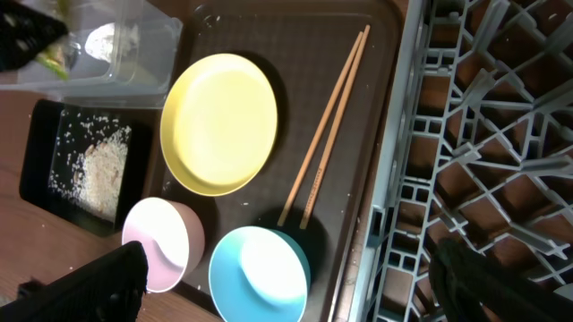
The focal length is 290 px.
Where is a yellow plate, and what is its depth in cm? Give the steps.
Location: (219, 111)
Edges: (198, 192), (239, 56)
Apparent span = √((239 - 198)² + (192 - 56)²) = 142 px
True span ≈ 18.6 cm
Depth = focal length · true span / apparent span = 290 · 18.6 / 142 = 38.0 cm
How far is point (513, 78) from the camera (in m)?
0.246
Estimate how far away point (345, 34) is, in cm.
32.9
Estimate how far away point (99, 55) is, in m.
0.467
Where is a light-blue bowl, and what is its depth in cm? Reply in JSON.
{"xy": [260, 268], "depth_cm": 35.1}
